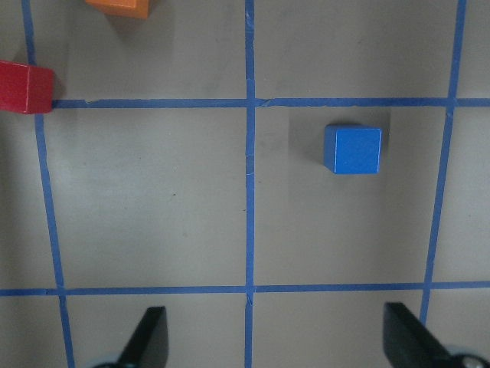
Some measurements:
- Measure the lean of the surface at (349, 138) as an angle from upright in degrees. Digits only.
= 87
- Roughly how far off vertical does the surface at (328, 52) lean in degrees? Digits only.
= 90
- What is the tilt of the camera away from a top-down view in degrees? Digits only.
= 13
